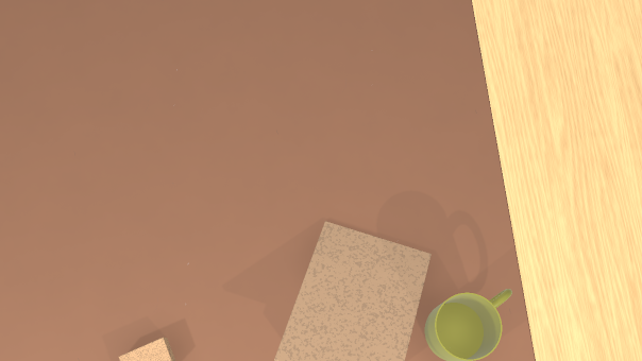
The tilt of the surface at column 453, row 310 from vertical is 90°.
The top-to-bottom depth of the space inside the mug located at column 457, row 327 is 101 millimeters.
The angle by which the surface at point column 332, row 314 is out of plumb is 69°.
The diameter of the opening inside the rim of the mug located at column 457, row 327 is 78 millimeters.
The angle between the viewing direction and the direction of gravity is 16°.
